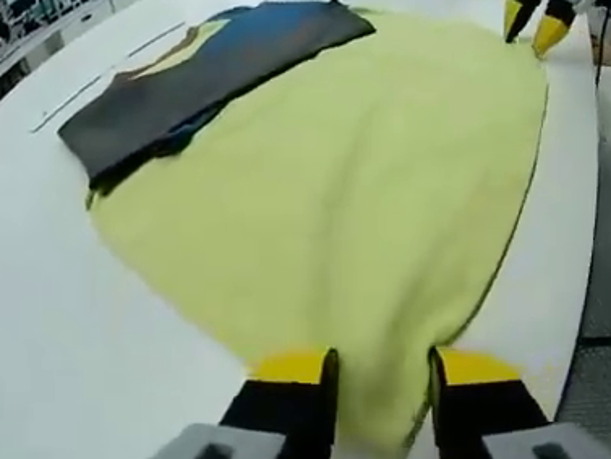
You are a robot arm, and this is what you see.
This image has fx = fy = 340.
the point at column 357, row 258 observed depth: 15.3 cm.
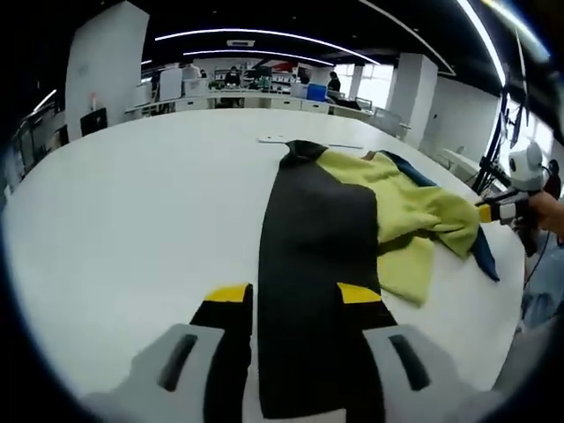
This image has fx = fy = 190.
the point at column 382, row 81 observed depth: 394.2 cm.
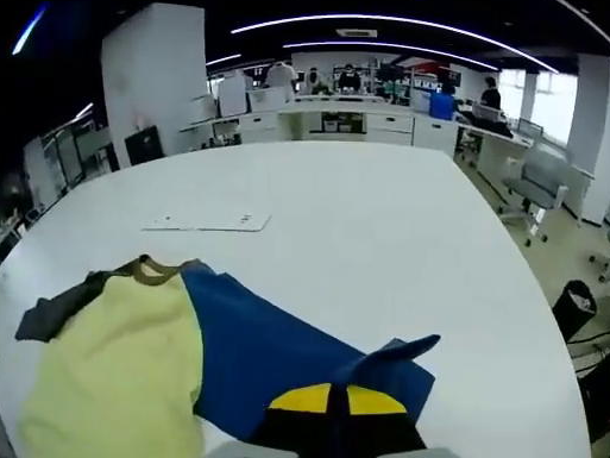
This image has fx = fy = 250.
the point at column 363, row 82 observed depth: 466.0 cm.
